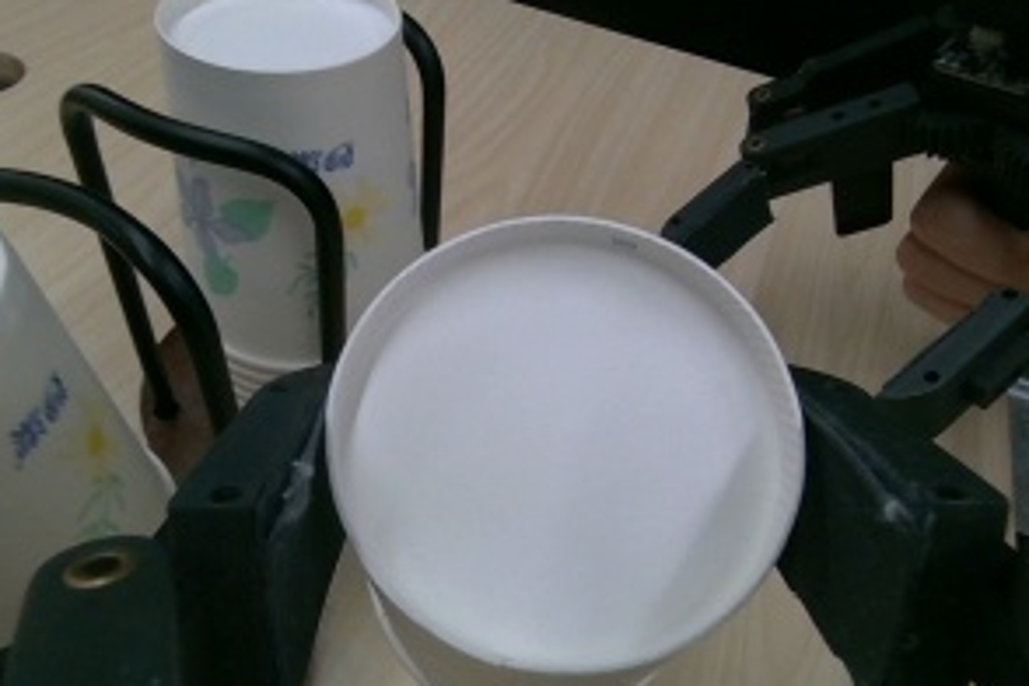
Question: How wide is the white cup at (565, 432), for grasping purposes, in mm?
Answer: 53 millimetres.

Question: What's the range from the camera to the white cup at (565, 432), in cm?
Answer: 8.6 centimetres.

